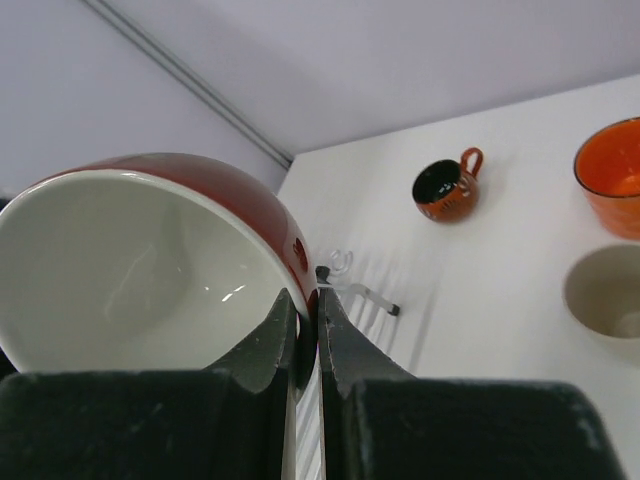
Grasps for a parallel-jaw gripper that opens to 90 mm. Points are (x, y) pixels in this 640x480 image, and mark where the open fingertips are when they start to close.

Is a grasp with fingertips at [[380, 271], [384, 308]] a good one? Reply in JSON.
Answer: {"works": false, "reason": "misses"}

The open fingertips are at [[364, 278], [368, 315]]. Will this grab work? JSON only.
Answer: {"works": true}

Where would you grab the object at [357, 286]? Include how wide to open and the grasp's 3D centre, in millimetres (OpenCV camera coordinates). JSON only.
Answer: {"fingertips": [[366, 313], [368, 279]], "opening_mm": 49, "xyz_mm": [61, 67, 501]}

